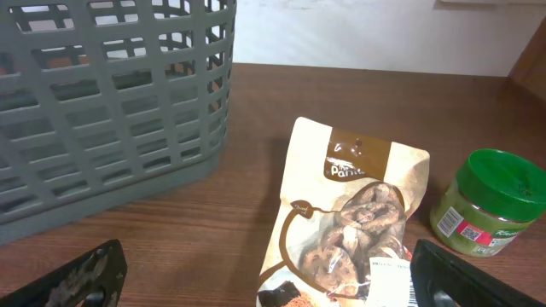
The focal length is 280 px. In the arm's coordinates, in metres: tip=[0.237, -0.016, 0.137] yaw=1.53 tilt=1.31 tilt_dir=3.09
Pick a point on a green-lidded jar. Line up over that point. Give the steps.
Green-lidded jar: at (491, 205)
Spot straight below the gripper: below the image
Gap right in the image ~ 0.184 m
Gap up in the image ~ 0.096 m
Image right, in the arm's axes = (cos(yaw), sin(yaw)) = (cos(1.53), sin(1.53)) = (0.041, 0.999)
Image up, in the arm's axes = (-sin(yaw), cos(yaw)) = (-0.999, 0.041)
Move = gap right * image right + gap up * image up = 0.184 * (0.041, 0.999) + 0.096 * (-0.999, 0.041) = (-0.088, 0.188) m
Target = tip + move = (0.237, -0.016) + (-0.088, 0.188) = (0.149, 0.172) m
Distance to move = sqrt((-0.088)**2 + 0.188**2) = 0.208 m
Lined up already (within 0.02 m)? 0.208 >= 0.02, so no
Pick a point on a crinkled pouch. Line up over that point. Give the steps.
Crinkled pouch: at (355, 178)
Spot straight below the gripper: below the image
Gap right in the image ~ 0.096 m
Gap up in the image ~ 0.162 m
Image right, in the arm's axes = (cos(yaw), sin(yaw)) = (cos(1.53), sin(1.53)) = (0.041, 0.999)
Image up, in the arm's axes = (-sin(yaw), cos(yaw)) = (-0.999, 0.041)
Move = gap right * image right + gap up * image up = 0.096 * (0.041, 0.999) + 0.162 * (-0.999, 0.041) = (-0.158, 0.103) m
Target = tip + move = (0.237, -0.016) + (-0.158, 0.103) = (0.079, 0.087) m
Distance to move = sqrt((-0.158)**2 + 0.103**2) = 0.189 m
Lined up already (within 0.02 m)? 0.189 >= 0.02, so no
